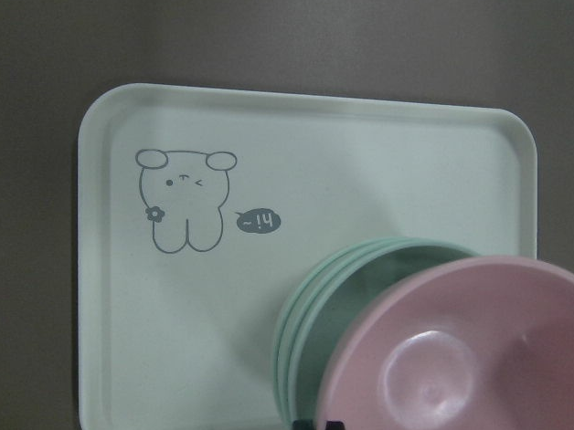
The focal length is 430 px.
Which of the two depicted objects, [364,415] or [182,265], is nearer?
[364,415]

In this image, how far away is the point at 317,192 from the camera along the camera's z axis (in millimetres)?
279

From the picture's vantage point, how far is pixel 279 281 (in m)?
0.27

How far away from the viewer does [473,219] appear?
1.002 feet

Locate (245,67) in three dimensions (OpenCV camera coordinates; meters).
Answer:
(-0.026, -0.093, 0.269)

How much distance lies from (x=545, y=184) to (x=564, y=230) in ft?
0.13

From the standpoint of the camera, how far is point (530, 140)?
0.31 meters

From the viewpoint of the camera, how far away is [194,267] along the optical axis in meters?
0.26

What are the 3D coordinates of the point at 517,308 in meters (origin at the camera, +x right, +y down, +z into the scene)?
(0.115, 0.047, 0.211)

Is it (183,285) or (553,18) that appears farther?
(553,18)

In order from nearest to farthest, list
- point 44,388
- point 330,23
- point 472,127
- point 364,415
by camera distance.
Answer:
1. point 364,415
2. point 44,388
3. point 330,23
4. point 472,127

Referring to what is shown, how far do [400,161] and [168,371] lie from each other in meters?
0.20

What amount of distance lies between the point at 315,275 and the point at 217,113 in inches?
4.61

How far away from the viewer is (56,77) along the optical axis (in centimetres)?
24.3

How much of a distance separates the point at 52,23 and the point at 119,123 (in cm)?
6.7

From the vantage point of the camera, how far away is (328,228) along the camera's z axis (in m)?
0.28

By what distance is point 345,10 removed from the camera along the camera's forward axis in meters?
0.28

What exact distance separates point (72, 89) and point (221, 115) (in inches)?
3.37

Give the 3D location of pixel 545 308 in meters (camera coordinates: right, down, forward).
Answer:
(0.126, 0.046, 0.207)

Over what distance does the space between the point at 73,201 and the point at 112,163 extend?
0.03 metres

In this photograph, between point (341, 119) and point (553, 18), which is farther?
point (553, 18)

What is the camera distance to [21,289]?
0.780ft

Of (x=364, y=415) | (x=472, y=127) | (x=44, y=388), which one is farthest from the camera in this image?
(x=472, y=127)
